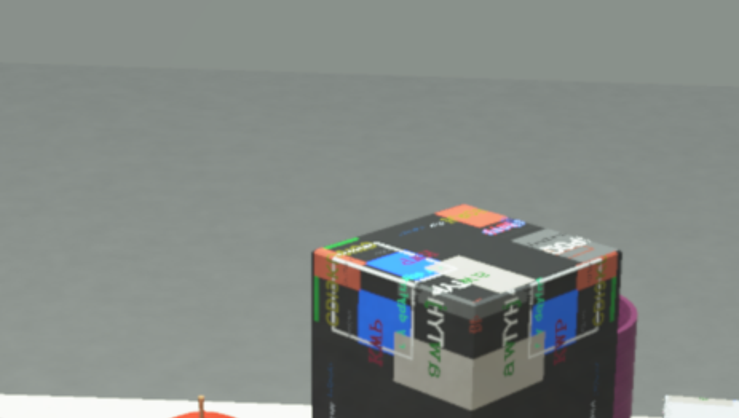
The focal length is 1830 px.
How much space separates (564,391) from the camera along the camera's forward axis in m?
0.563

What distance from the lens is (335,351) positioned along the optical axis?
56.8cm

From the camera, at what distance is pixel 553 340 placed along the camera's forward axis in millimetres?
553

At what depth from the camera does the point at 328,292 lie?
56.5 centimetres

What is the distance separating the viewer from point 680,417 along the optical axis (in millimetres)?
788

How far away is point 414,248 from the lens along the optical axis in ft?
1.864

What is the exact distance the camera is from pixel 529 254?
1.849 ft

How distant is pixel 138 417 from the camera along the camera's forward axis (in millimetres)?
940
